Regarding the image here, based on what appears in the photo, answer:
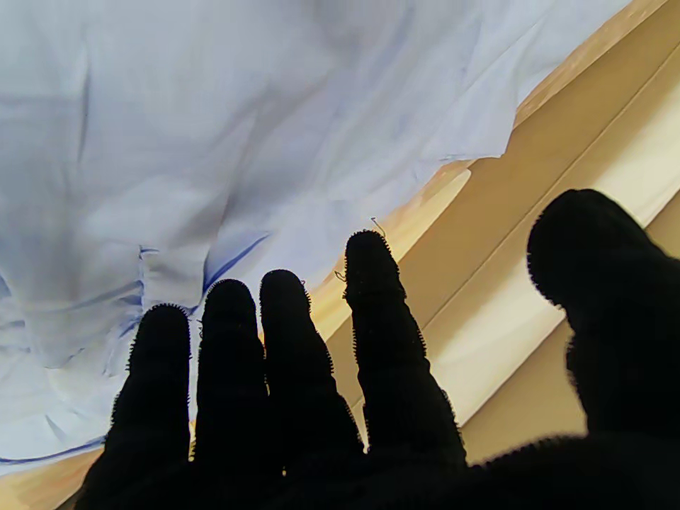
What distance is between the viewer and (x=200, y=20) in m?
0.12

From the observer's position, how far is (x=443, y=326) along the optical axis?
1.141ft

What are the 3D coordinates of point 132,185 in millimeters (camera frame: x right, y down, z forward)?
(-82, -27, 146)

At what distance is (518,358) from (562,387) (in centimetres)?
3.7

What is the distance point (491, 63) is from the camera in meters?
0.25

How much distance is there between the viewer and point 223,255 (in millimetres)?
221

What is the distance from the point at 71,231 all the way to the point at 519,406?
33.5cm

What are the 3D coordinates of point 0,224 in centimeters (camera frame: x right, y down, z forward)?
(-11.5, -1.0, 12.1)

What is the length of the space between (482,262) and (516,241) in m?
0.04

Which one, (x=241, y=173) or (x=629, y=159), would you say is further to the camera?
(x=629, y=159)

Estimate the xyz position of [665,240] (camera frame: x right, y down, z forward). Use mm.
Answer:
(277, -13, 352)

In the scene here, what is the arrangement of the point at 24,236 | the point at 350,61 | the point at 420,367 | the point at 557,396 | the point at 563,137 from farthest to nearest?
the point at 563,137, the point at 557,396, the point at 350,61, the point at 24,236, the point at 420,367

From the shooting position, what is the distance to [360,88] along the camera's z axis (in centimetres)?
19.1

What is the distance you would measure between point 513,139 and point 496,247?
0.13 m

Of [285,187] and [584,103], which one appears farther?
[584,103]

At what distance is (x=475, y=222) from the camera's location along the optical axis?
0.39 metres

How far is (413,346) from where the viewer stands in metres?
0.10

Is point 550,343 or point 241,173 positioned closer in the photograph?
point 241,173

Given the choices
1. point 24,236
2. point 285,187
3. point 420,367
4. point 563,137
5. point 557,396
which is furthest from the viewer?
point 563,137

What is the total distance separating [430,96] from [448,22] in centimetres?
4.5

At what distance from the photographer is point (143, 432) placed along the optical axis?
8.2 cm

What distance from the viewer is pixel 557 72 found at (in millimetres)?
372

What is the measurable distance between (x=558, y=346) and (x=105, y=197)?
1.135ft
